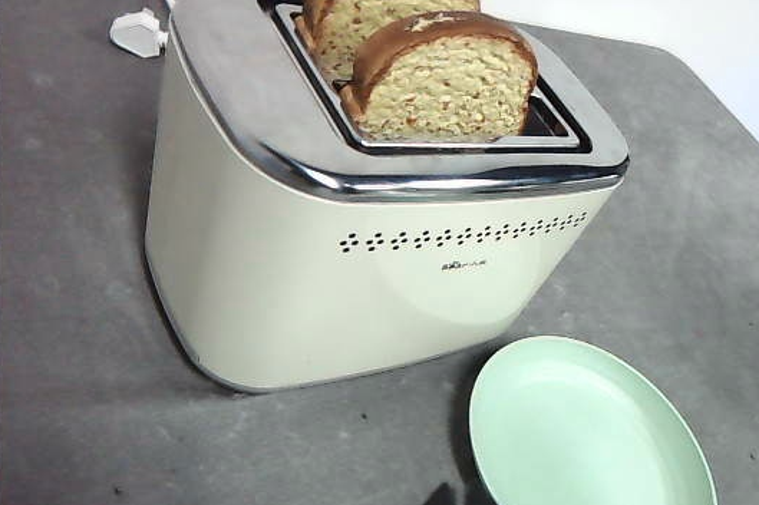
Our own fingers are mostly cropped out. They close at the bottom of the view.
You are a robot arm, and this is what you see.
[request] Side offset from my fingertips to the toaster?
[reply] left 2.6 inches
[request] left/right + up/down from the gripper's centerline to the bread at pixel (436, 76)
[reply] left 0.5 inches, up 3.2 inches
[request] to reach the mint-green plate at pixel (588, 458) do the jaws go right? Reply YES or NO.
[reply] YES
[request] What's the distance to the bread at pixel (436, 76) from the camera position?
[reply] about 12.1 inches
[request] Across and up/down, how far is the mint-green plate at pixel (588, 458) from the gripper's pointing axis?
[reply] right 3.7 inches, down 7.1 inches
